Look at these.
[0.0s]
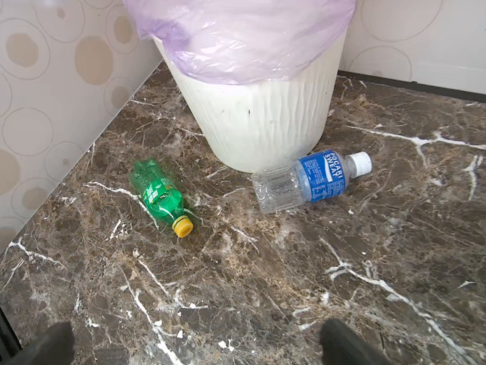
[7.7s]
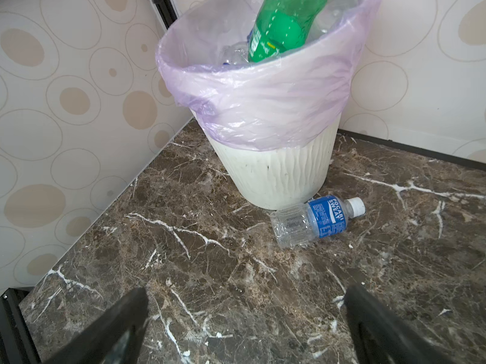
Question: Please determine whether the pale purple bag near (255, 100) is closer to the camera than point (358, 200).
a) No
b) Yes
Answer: b) Yes

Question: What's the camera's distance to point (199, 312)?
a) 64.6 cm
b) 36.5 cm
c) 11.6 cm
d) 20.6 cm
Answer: b) 36.5 cm

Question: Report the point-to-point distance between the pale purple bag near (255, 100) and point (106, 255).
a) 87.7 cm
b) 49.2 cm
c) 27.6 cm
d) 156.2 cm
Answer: b) 49.2 cm

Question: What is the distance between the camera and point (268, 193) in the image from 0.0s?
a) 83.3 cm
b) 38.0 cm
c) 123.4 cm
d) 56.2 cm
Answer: b) 38.0 cm

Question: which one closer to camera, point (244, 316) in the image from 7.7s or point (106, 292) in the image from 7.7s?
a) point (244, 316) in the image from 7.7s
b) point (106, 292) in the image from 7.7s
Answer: a) point (244, 316) in the image from 7.7s

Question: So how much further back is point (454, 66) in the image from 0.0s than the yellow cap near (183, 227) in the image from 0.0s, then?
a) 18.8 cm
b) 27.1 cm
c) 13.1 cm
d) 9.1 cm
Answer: d) 9.1 cm

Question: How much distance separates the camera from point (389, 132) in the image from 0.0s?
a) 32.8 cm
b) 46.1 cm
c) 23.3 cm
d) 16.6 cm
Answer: b) 46.1 cm

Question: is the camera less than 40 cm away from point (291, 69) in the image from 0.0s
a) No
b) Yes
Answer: b) Yes

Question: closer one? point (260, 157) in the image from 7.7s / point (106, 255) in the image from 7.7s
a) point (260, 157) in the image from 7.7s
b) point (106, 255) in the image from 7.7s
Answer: a) point (260, 157) in the image from 7.7s

